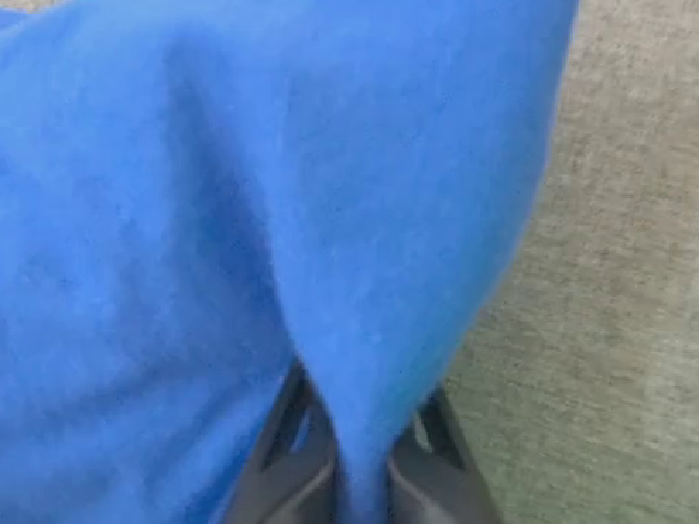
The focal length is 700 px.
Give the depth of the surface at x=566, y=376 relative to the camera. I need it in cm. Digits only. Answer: 13.6
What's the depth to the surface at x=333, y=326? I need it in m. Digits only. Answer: 0.081
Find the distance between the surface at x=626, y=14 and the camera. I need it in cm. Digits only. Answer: 15.0
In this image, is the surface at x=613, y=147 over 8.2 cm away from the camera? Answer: Yes
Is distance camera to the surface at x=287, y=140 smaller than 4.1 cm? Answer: No
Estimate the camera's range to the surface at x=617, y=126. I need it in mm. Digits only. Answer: 144
